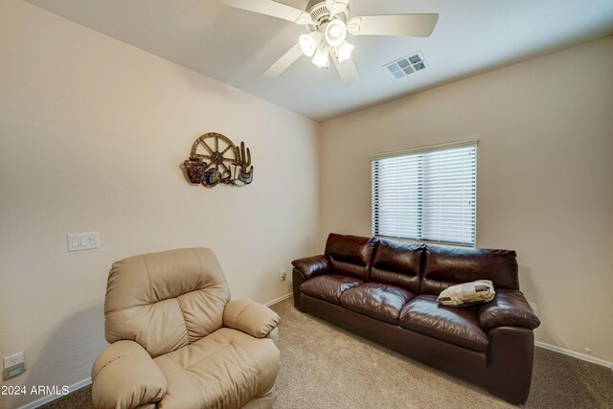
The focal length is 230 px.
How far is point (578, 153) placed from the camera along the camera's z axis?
2016 mm

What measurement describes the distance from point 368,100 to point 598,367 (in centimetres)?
338

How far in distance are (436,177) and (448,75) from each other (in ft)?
3.66

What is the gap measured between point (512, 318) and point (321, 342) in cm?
156

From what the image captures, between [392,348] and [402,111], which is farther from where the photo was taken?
[402,111]

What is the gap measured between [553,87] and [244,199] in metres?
3.28

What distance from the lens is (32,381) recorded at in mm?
1560

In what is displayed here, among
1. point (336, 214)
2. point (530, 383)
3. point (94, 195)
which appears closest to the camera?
point (530, 383)

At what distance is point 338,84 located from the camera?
265 cm

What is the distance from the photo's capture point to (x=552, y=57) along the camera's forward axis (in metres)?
2.11

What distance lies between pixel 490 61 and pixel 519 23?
20.0 inches

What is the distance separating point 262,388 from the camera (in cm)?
137

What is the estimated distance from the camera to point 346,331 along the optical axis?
2453 millimetres

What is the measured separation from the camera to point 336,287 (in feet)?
8.25

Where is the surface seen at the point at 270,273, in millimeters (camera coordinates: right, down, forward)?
(-491, 942, 3131)

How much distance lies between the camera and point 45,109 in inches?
64.1

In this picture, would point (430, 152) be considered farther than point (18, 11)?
Yes

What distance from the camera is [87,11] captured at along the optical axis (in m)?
1.64

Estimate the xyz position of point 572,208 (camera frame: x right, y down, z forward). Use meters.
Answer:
(2.37, 0.03, 2.04)

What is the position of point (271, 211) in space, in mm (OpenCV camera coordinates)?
(-479, 92, 3143)

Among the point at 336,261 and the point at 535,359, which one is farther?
the point at 336,261

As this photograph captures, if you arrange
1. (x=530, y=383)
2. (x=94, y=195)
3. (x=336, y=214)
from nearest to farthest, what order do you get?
1. (x=530, y=383)
2. (x=94, y=195)
3. (x=336, y=214)

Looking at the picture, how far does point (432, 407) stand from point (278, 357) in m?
1.10
